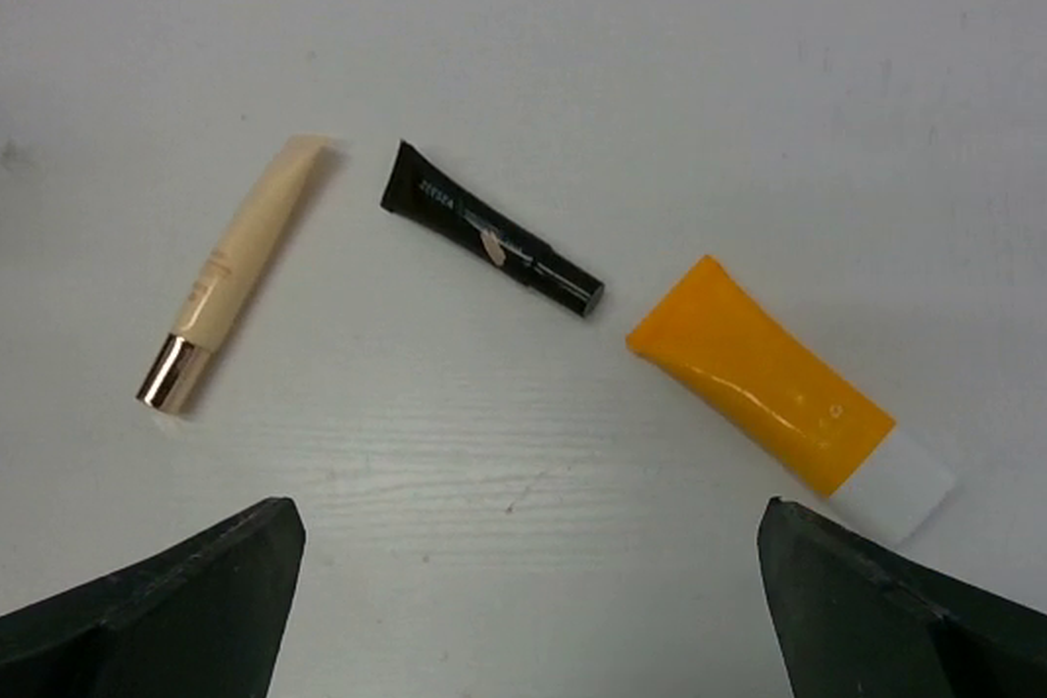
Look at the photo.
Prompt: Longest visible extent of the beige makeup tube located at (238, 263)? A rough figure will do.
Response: Roughly 124mm.

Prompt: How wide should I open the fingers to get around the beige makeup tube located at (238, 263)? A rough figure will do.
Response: 20mm, roughly.

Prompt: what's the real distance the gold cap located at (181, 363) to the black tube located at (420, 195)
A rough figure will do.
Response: Around 112mm, point to point.

